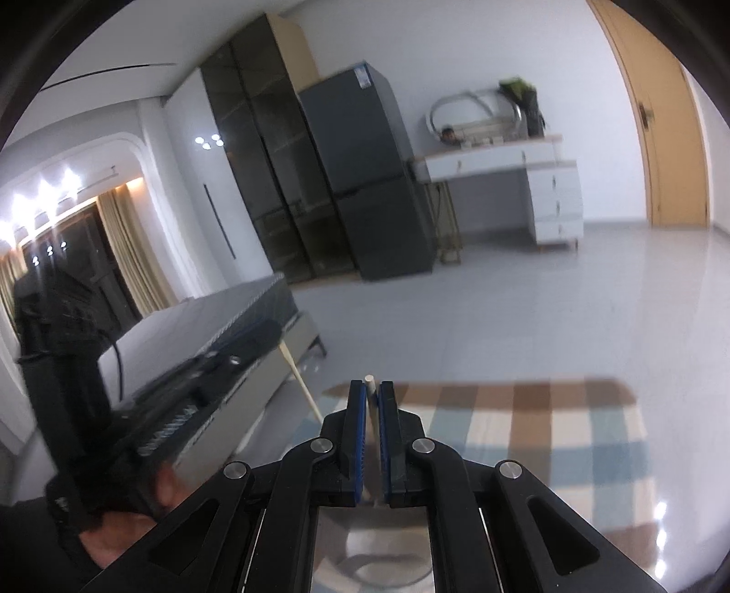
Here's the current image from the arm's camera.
| distance camera to the spot at column 149, row 217 | 2.84m |
| pixel of the checked mat | column 547, row 429 |
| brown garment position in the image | brown garment not found |
